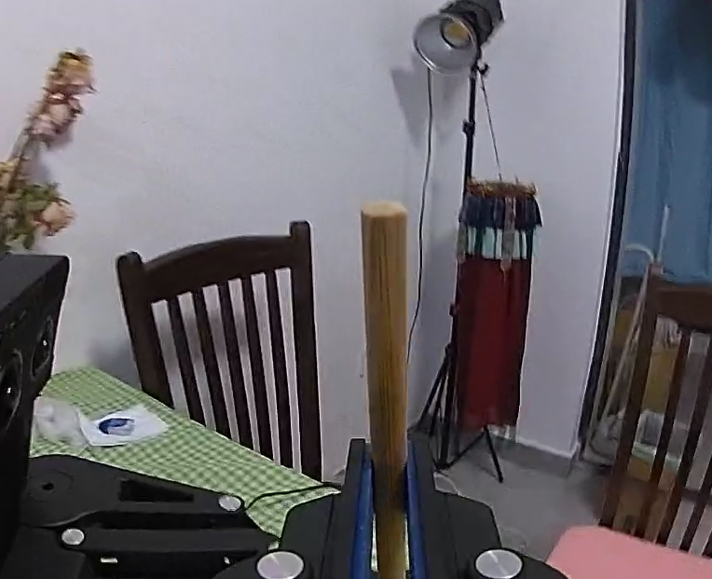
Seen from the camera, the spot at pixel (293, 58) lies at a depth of 128.2 centimeters.
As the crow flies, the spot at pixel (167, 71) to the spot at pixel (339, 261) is 73.5 centimeters.
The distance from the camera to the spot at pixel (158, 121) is 102.9 centimeters.
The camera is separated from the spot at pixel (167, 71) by 101.6 centimeters.
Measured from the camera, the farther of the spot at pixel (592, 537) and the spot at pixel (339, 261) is the spot at pixel (339, 261).
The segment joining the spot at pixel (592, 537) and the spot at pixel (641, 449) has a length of 78.9 centimeters.
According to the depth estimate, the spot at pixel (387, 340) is 10.3 centimeters from the camera.
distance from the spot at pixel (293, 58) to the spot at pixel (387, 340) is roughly 131.3 centimeters
